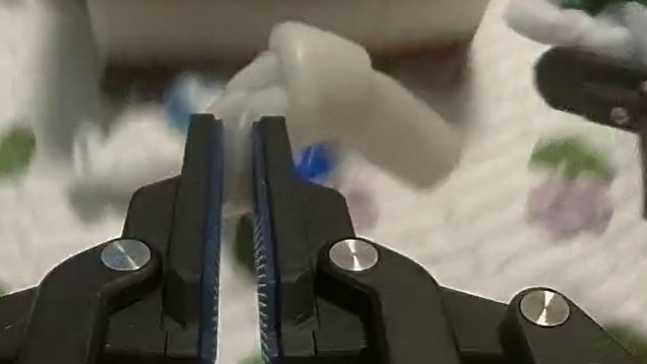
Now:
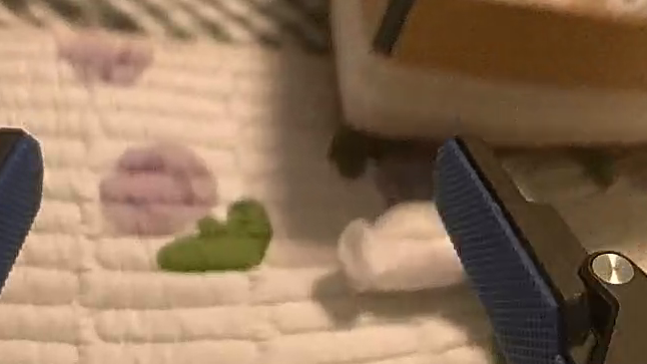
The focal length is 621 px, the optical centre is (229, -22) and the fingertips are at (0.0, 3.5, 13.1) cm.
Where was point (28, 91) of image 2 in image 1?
out of view
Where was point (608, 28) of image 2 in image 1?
out of view
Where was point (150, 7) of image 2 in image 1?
out of view
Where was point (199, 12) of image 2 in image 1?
out of view
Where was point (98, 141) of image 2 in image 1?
out of view
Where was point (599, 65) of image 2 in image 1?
out of view
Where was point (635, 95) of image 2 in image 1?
out of view
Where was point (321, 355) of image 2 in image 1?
[67, 239]
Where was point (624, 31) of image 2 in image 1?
out of view
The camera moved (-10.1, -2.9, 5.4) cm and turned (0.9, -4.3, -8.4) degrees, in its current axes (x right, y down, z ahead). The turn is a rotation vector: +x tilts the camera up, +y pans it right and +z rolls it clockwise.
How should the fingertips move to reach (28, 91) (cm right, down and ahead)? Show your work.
Same point in image 1: out of view, so can't triangulate
Depth by eye ≈ 26.8 cm
Right of the camera ≈ -9.1 cm
Down from the camera ≈ 5.1 cm
From the fingertips = (right, down, depth) - fingertips = (-9.1, 5.1, 26.8) - (0.0, 3.5, 13.1) = (-9.1, 1.6, 13.7) cm
Is that point where the fingertips would close? no
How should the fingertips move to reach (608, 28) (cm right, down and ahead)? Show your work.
Same point in image 1: out of view, so can't triangulate
Depth by eye ≈ 20.8 cm
Right of the camera ≈ 14.7 cm
Down from the camera ≈ 1.9 cm
From the fingertips = (right, down, depth) - fingertips = (14.7, 1.9, 20.8) - (0.0, 3.5, 13.1) = (14.7, -1.6, 7.7) cm
Is that point where the fingertips would close? no
